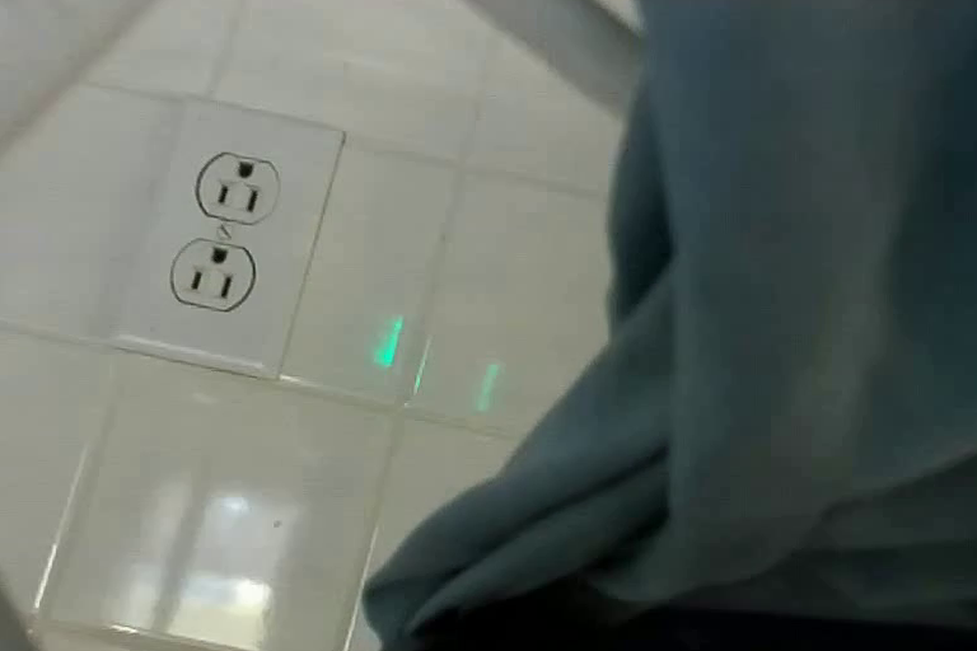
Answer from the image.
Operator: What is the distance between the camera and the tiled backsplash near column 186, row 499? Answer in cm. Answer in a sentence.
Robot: The tiled backsplash near column 186, row 499 sits about 37.6 centimeters away.
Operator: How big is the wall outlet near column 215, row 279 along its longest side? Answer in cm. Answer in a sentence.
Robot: It comes to about 11.0 centimeters.
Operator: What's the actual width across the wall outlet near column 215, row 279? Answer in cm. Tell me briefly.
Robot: 6.6 centimeters or so.
